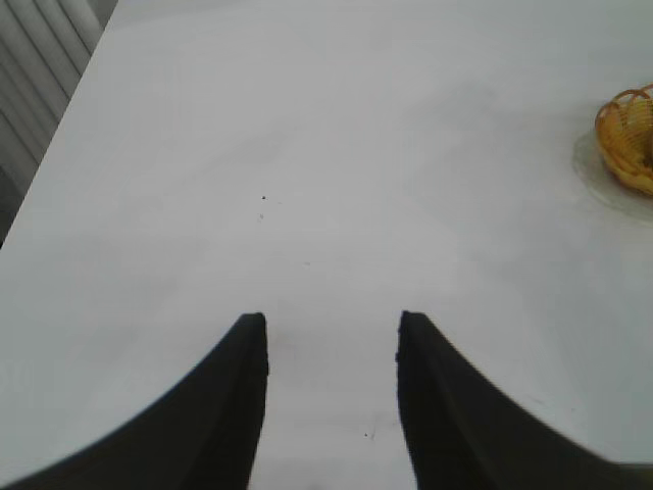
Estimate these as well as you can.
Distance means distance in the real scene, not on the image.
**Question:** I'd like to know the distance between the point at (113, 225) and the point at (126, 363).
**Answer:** 12.8 cm.

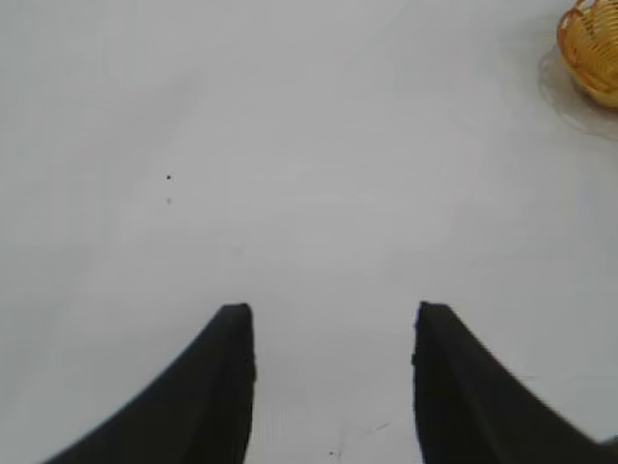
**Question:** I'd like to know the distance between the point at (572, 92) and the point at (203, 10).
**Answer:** 30.0 cm.

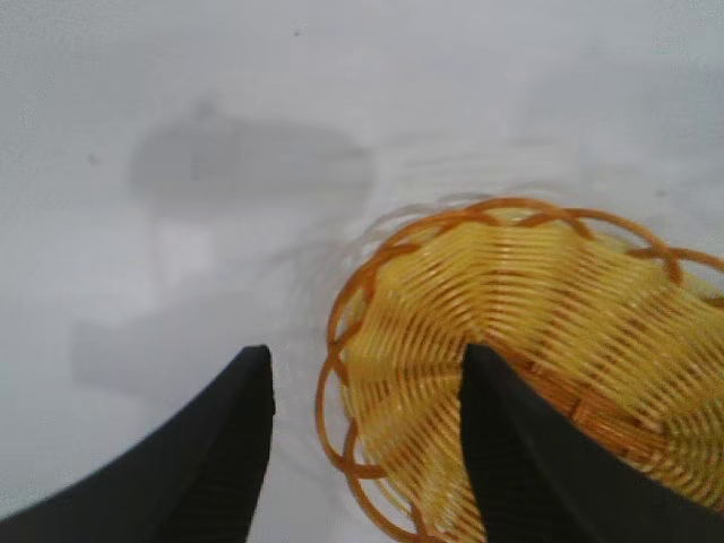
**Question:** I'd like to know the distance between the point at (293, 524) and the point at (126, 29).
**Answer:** 21.6 cm.

